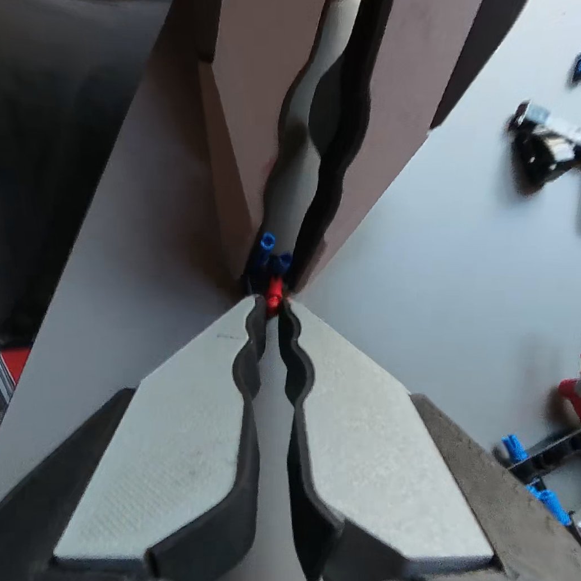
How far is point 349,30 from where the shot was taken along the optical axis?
209mm

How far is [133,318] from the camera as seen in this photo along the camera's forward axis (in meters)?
0.155

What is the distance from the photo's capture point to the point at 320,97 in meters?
0.182

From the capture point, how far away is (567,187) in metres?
0.199

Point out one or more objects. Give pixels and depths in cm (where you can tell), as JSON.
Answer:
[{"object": "red pin", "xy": [274, 292]}, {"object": "blue pins", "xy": [270, 253]}, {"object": "table", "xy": [465, 265], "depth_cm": 18.1}]

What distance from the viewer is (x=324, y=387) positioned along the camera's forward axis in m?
0.095

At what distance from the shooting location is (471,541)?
63mm

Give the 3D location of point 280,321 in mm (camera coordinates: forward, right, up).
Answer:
(130, -3, -11)

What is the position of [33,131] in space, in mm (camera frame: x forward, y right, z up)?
(297, -164, 96)

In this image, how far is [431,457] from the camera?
0.255 feet

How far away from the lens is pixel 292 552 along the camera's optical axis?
13.8cm
